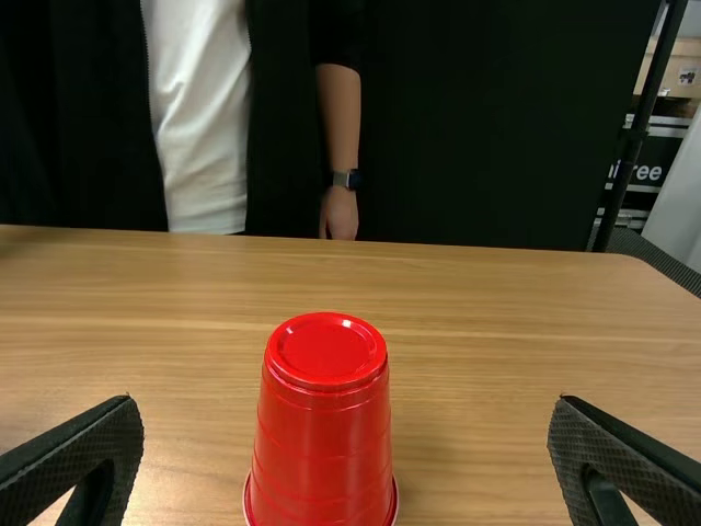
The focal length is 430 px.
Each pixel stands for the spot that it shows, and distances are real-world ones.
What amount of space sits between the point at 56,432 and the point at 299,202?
58.3cm

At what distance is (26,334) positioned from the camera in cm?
39.6

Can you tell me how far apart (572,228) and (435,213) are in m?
0.430

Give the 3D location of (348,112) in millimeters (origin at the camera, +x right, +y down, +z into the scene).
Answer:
(8, -225, 626)

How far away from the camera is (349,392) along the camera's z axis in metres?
0.183

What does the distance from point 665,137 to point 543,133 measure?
145.4 cm

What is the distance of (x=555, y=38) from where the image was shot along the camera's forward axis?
33.35 inches

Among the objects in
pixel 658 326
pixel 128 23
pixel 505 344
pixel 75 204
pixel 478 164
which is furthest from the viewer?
pixel 478 164

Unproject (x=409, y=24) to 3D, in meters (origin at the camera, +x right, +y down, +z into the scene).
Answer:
(0.113, -0.414, 0.726)

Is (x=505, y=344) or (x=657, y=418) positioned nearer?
(x=657, y=418)

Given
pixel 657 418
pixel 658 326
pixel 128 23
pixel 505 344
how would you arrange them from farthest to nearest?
pixel 128 23, pixel 658 326, pixel 505 344, pixel 657 418

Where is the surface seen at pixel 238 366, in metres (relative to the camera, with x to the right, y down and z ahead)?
(-0.092, 0.089, 0.373)

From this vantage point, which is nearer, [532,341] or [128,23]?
[532,341]

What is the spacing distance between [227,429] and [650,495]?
0.292 metres

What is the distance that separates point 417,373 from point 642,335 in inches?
10.36

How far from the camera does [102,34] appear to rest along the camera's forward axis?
53.0 centimetres

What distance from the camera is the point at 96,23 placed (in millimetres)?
526

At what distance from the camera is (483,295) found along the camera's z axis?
510 millimetres

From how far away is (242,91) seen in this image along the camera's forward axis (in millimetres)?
576

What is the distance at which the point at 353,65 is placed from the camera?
620mm

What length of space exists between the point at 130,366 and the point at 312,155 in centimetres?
38.5

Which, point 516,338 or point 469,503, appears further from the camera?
point 516,338

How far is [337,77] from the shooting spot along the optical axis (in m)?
0.609
